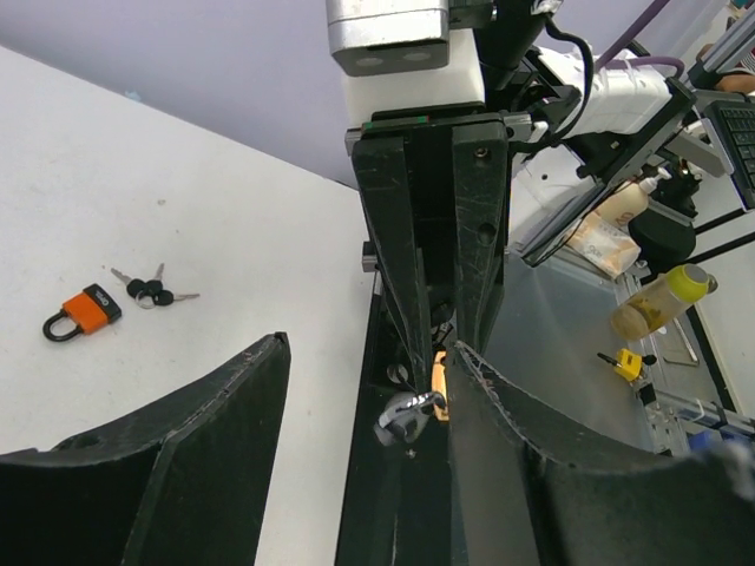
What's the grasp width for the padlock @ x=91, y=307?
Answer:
43 millimeters
